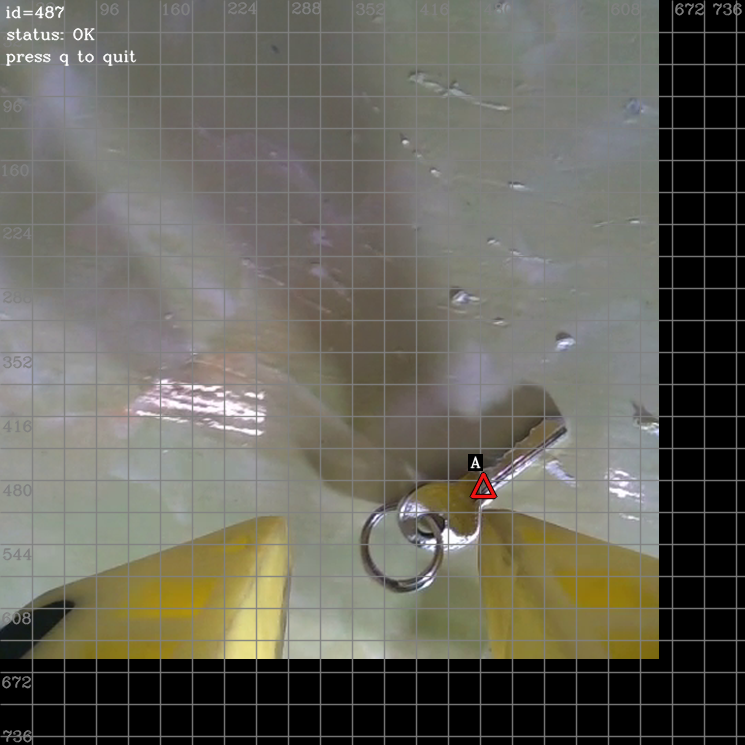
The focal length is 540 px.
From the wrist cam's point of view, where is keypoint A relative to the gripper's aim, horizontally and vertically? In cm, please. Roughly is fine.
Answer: 2cm to the right, then 1cm up
